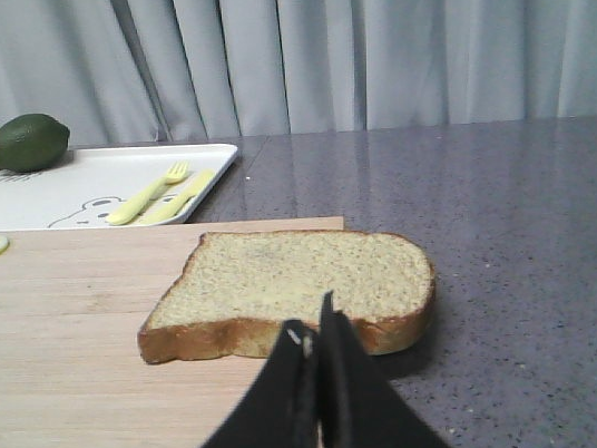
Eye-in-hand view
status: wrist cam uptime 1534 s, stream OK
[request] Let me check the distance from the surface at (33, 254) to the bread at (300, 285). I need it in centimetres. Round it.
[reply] 22
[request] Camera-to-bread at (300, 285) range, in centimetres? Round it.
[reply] 29
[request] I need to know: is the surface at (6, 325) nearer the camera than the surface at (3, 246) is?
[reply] Yes
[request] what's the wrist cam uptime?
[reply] The wrist cam uptime is 1534 s.
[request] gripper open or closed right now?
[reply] Looks closed, tips together
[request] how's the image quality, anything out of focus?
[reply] Scene fairly sharp, gripper blurry up close
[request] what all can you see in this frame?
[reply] A slice of bread on a wooden board, a white tray with pale yellow-green utensils including a fork, a dark green avocado-like item, a dark speckled countertop, a pale panelled wall and the dark gripper.
